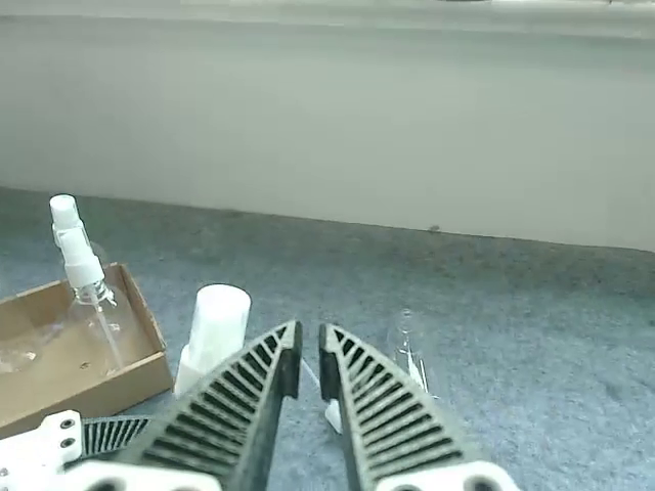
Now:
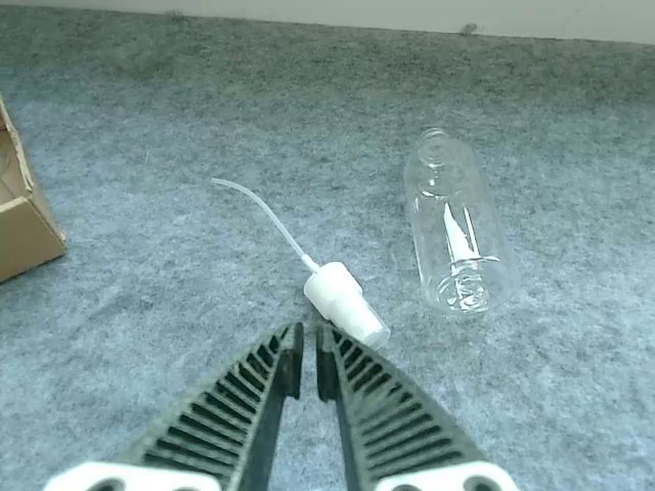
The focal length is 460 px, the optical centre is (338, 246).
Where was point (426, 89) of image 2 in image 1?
[404, 274]
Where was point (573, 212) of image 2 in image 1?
[495, 364]
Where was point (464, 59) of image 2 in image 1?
[429, 253]
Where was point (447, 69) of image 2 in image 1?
[418, 259]
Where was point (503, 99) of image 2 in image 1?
[454, 283]
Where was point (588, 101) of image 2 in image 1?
[510, 287]
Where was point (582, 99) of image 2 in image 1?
[506, 285]
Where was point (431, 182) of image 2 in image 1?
[404, 343]
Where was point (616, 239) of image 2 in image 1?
[520, 384]
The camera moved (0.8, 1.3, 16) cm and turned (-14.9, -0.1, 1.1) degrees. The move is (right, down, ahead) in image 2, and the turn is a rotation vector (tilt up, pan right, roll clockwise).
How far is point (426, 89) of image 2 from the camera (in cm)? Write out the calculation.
Match in image 1: (404, 274)
Lens distortion: small
With the camera's turn undone = (404, 274) rotated by (14.9, 0.1, -1.1) degrees = (405, 152)
Disparity in y = 152 - 89 = 63 px
Pixels from centre = 152 - 246 = -94 px
Depth = (focal length * move down - pixels from centre * move ahead) / disparity = (460 * 1.3 - (-94) * 16) / 63 = (598 - (-1504)) / 63 = 2102 / 63 = 33.4 cm
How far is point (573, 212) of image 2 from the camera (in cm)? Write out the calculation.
Match in image 1: (495, 364)
Lens distortion: small
With the camera's turn undone = (495, 364) rotated by (14.9, 0.1, -1.1) degrees = (492, 239)
Disparity in x = 492 - 573 = -81 px
Pixels from centre = 492 - 338 = 154 px
Depth = (focal length * move right - pixels from centre * move ahead) / disparity = (460 * 0.8 - 154 * 16) / (-81) = (368 - 2464) / (-81) = -2096 / (-81) = 25.9 cm
